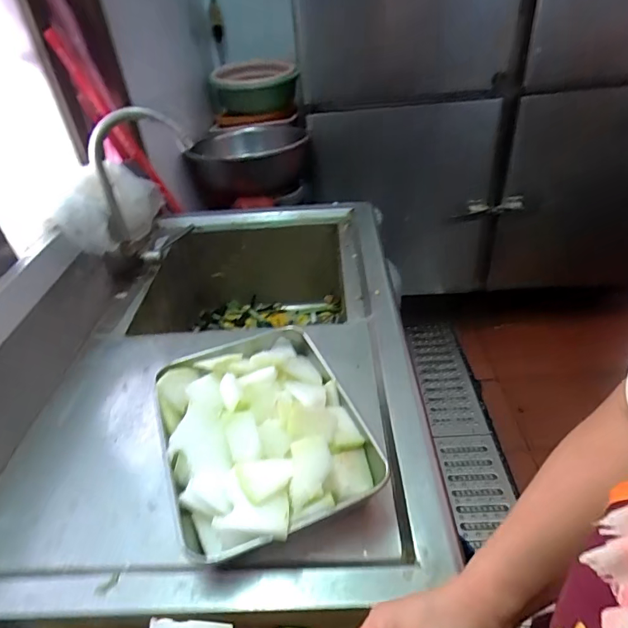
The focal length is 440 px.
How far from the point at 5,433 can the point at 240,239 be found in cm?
56.1

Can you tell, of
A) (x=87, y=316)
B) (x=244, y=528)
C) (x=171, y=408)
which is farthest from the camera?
(x=87, y=316)

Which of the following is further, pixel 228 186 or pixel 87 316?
pixel 228 186

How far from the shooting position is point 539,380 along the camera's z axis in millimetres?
1551

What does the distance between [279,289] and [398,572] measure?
0.77 metres

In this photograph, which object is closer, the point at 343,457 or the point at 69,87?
the point at 343,457

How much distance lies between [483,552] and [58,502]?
42.4cm

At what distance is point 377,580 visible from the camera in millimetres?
373

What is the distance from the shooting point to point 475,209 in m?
1.54

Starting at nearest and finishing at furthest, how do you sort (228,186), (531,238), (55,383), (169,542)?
(169,542)
(55,383)
(228,186)
(531,238)

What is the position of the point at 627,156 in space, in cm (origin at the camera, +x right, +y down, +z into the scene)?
(98.6, -49.6, 137.8)

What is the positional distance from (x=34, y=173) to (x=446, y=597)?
1.01m

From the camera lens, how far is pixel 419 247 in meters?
1.56

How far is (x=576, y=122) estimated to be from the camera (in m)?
1.27

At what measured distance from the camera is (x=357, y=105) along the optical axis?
1.18 metres

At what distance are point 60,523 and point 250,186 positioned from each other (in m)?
1.03

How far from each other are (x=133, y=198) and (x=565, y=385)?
1.46m

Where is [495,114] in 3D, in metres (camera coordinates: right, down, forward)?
(0.568, -0.622, 1.368)

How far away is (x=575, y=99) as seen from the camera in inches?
48.39

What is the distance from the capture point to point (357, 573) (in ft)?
1.24

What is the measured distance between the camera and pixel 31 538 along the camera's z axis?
43.5cm

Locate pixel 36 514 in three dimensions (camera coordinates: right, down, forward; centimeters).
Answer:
(-29.0, 20.9, 45.8)

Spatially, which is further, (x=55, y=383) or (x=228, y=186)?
(x=228, y=186)
